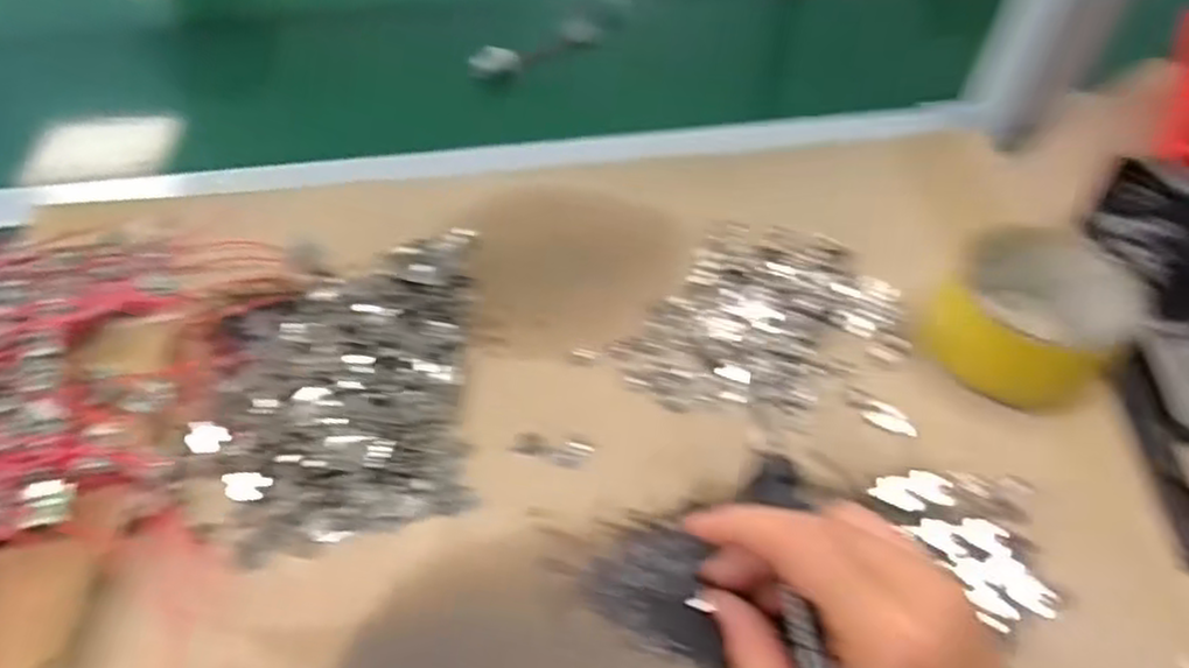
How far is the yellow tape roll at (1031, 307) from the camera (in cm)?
42.8
